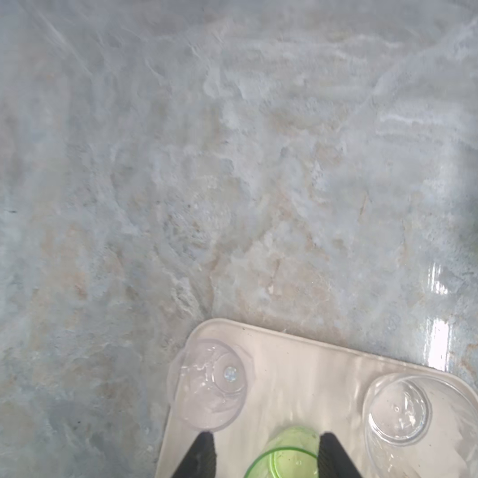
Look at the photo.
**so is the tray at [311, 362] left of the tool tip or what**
no

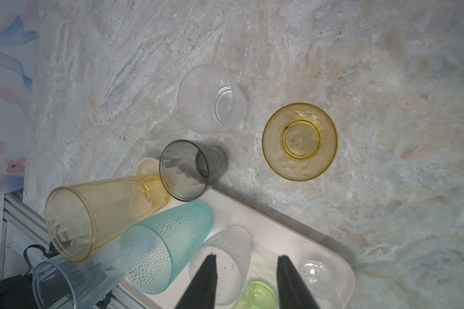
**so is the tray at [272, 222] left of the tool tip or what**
no

